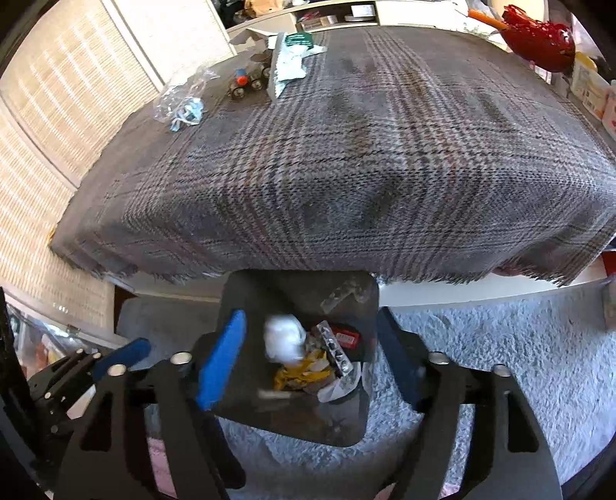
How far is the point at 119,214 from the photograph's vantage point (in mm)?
183

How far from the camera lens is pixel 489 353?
342mm

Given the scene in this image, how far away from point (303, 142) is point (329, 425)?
0.251 metres

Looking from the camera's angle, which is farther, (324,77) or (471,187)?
(324,77)

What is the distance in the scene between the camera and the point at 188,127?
0.226m

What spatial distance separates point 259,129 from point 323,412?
0.269 meters

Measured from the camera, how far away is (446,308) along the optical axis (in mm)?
410

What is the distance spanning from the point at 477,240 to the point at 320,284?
0.169 meters

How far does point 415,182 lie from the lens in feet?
0.382

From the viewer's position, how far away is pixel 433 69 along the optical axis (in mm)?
168

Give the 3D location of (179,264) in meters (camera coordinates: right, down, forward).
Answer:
(-0.157, 0.014, 0.262)

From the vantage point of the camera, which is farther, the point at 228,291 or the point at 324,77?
the point at 228,291

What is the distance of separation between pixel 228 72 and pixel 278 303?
41.7cm

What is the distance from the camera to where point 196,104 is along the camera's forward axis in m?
0.208

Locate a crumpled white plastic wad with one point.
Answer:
(284, 339)

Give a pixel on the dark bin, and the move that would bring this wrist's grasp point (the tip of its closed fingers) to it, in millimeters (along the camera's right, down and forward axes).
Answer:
(358, 292), offset (54, 6, 118)

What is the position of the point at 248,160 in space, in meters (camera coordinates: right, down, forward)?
(-0.040, -0.063, 0.151)

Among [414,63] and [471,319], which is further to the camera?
[471,319]

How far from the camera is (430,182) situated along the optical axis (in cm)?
11.4
